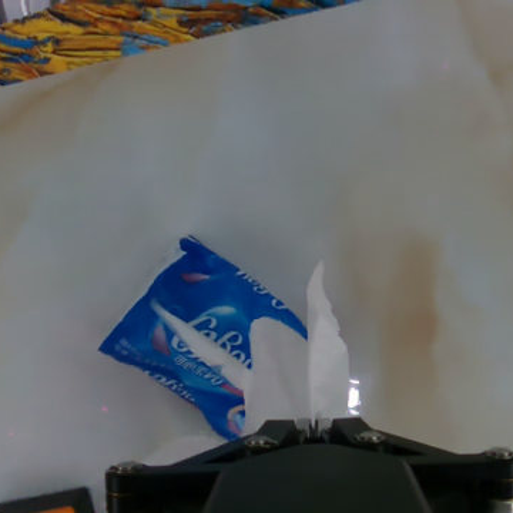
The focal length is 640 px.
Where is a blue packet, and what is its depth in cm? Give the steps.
Pixel: (201, 289)
Edges: (171, 389), (250, 276)
Size in the image = √((250 - 171)² + (389 - 276)²) = 138 px
True size ≈ 10.3 cm
Depth = focal length × true size / size in the image = 640 × 10.3 / 138 = 47.8 cm
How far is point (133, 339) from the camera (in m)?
0.428
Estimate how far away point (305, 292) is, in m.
0.478
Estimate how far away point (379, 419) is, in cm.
49.2
